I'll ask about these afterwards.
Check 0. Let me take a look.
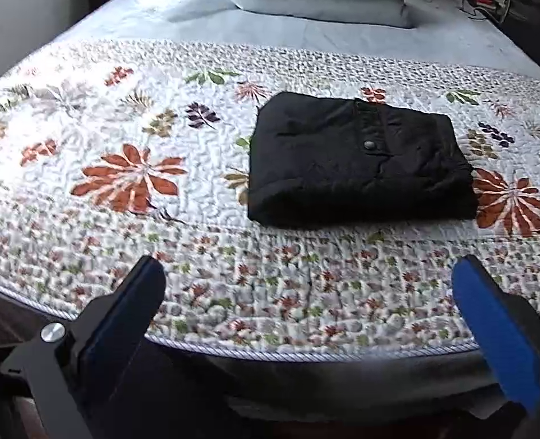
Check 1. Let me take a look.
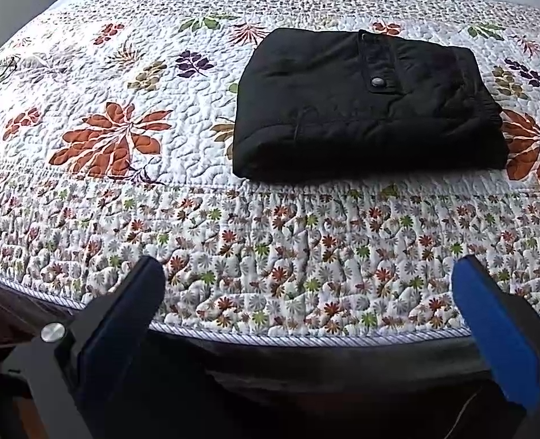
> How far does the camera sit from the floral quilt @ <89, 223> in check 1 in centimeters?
about 36.4 cm
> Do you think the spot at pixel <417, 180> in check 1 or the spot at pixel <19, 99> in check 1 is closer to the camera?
the spot at pixel <417, 180> in check 1
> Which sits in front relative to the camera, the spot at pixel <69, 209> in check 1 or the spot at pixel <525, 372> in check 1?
the spot at pixel <525, 372> in check 1
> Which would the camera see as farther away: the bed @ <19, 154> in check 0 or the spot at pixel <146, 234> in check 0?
the bed @ <19, 154> in check 0
